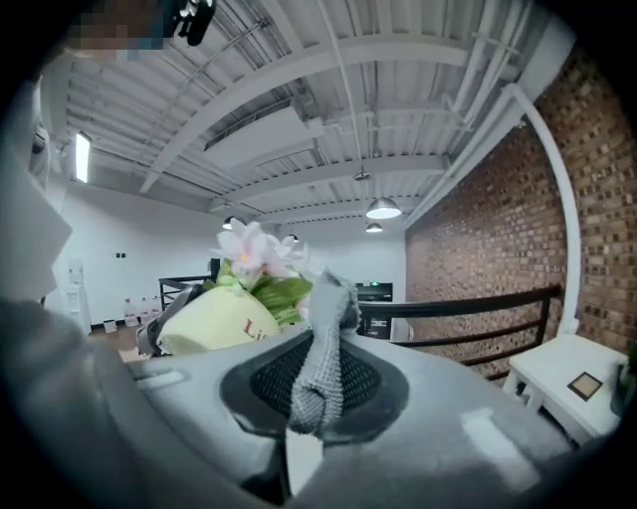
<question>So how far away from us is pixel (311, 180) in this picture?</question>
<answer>2.62 meters</answer>
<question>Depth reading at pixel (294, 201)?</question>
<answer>4.25 meters</answer>
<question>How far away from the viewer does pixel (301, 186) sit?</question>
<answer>2.78 meters</answer>
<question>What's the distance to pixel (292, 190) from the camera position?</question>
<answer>3.57 meters</answer>
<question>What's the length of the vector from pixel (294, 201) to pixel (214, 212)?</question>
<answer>2.37 meters</answer>
